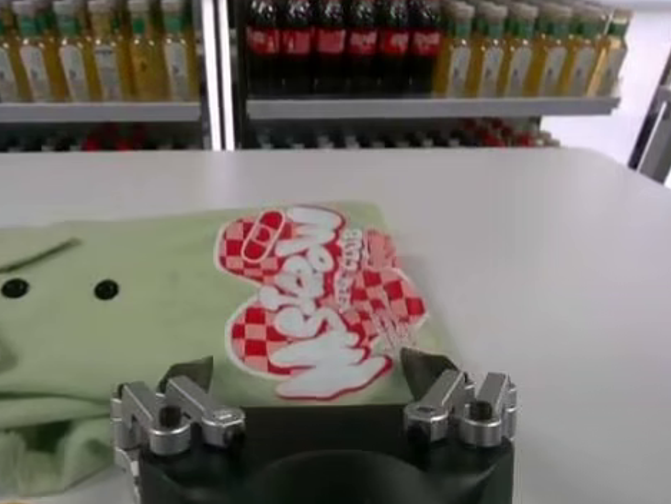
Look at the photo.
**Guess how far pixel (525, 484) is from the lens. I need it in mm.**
It's 214 mm away.

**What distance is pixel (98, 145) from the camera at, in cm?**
I'd say 108.0 cm.

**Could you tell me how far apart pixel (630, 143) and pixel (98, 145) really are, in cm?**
I get 184.0 cm.

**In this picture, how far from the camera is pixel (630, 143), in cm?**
Its depth is about 186.2 cm.

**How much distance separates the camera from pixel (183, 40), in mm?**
About 967 mm from the camera.

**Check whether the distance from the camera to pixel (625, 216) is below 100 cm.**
yes

